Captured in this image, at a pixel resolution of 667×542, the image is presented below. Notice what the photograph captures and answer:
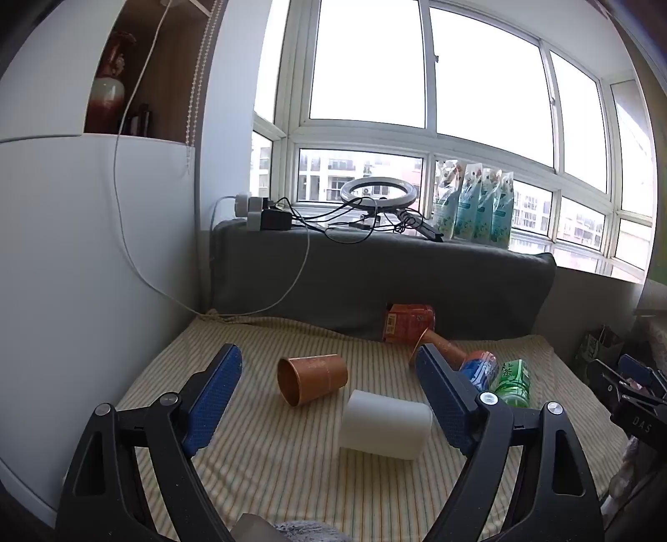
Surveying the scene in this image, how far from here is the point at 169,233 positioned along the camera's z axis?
44.9 centimetres

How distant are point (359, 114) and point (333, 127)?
15.2cm

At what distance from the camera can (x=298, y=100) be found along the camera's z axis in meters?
1.062

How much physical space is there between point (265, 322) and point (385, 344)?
254 millimetres

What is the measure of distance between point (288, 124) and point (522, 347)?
1.288 metres

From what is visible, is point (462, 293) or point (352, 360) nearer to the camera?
point (352, 360)

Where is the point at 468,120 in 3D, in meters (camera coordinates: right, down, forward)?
(0.750, -0.843, 1.038)

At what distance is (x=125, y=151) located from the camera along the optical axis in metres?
0.280

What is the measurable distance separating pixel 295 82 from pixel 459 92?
0.874 meters

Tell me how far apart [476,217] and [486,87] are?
1062 mm

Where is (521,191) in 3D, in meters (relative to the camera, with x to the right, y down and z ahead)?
(1.108, -0.496, 1.109)

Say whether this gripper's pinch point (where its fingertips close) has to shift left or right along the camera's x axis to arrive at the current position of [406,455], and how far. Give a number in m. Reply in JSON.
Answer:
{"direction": "right", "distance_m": 0.083}

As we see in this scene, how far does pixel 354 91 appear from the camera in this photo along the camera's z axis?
1050 millimetres

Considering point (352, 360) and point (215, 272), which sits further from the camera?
point (215, 272)

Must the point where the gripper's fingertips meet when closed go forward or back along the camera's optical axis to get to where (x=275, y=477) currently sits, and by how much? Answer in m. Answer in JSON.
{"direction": "forward", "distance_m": 0.081}

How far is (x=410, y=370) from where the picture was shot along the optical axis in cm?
40.9

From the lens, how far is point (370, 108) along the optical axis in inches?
42.29

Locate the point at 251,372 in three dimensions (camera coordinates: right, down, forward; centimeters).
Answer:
(-12.5, 15.4, 38.2)

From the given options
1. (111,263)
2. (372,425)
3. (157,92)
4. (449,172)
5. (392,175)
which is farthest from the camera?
(392,175)

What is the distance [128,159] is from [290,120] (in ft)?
3.283

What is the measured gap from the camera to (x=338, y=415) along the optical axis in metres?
0.312

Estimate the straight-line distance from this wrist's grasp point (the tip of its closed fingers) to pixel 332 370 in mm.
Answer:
224

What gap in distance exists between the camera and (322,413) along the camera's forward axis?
313 millimetres

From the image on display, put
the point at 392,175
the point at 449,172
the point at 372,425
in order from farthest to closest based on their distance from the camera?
the point at 392,175 > the point at 449,172 > the point at 372,425

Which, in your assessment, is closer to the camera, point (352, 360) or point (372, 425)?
point (372, 425)

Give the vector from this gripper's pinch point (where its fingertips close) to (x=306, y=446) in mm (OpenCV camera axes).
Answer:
(-27, 167, 128)

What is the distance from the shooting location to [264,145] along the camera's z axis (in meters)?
1.024
